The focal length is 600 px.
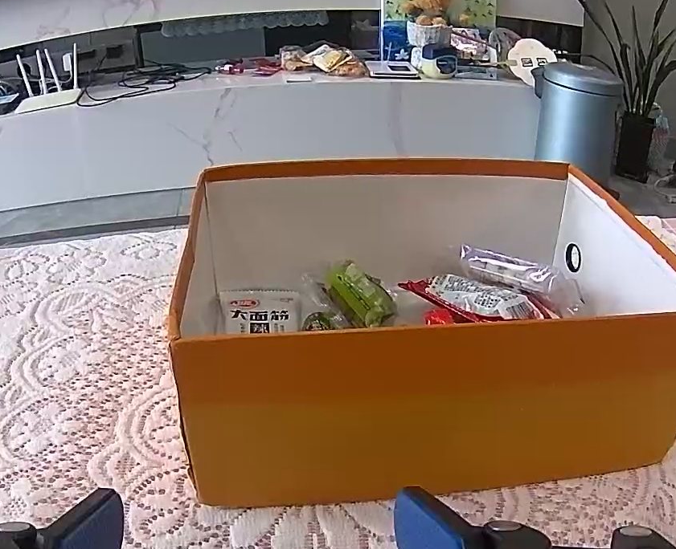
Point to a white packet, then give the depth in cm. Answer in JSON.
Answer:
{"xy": [260, 311], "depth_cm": 44.6}

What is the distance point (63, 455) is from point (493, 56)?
179.4 cm

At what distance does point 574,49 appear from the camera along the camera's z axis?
1.945 m

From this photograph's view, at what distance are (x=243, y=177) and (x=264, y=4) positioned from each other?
1.544m

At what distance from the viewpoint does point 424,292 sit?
16.54 inches

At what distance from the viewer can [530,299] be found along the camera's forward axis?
407 millimetres

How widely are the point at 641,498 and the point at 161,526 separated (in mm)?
277

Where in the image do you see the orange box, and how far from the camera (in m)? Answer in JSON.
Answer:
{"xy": [440, 413], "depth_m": 0.276}

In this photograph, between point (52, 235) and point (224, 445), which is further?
point (52, 235)

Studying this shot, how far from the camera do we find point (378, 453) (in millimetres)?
286

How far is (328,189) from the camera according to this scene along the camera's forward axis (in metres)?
0.435

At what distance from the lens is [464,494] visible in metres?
0.313

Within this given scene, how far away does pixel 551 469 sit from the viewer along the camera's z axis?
31.3 centimetres

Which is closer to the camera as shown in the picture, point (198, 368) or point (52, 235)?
point (198, 368)

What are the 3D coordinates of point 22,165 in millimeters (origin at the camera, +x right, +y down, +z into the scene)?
(-925, -354, 1600)

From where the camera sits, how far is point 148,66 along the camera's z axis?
1804 mm

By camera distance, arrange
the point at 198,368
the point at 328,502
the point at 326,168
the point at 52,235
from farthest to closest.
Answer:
the point at 52,235 > the point at 326,168 > the point at 328,502 > the point at 198,368

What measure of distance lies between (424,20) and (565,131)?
1.783 ft

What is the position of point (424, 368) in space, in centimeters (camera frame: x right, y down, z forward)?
(3.8, 4.1, 26.1)
